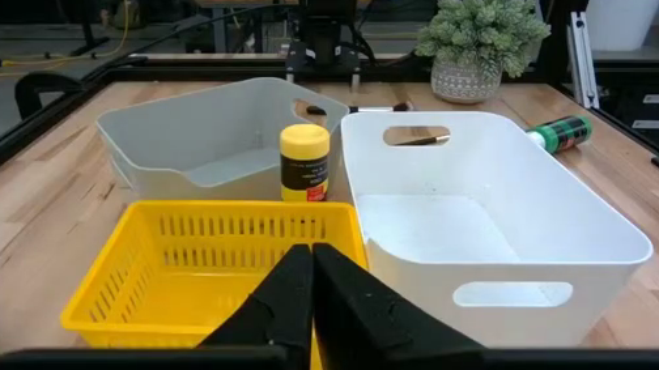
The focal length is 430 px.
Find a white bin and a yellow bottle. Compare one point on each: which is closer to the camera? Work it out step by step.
White bin: pixel (502, 246), depth ≈ 33.0 cm
Yellow bottle: pixel (305, 139), depth ≈ 28.2 cm
Depths: 28.2 < 33.0
Closer: yellow bottle
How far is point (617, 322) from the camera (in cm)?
26.7
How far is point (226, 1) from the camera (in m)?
1.93
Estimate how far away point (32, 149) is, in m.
0.51
